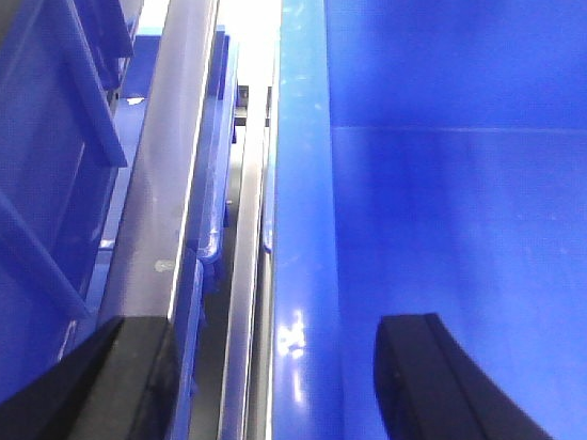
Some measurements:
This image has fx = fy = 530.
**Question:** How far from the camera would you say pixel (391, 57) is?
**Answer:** Roughly 29.9 cm

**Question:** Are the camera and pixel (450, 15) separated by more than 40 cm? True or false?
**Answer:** False

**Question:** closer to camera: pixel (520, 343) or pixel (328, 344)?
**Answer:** Pixel (328, 344)

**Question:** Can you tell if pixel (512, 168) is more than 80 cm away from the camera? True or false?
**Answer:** False

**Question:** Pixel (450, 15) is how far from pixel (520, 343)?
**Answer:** Roughly 17.8 cm

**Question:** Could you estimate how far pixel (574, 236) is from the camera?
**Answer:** Roughly 33.0 cm

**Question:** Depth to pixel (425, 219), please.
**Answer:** Roughly 33.0 cm

